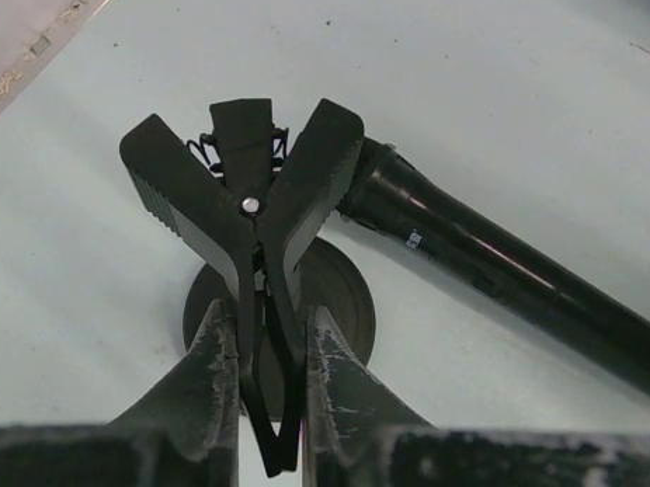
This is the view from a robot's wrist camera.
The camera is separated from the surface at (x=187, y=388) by 4 in.
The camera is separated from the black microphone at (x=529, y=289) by 13 in.
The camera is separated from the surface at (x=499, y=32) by 16 in.
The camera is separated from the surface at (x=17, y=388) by 14 in.
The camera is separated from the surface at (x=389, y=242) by 14 in.
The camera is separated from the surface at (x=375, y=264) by 14 in.
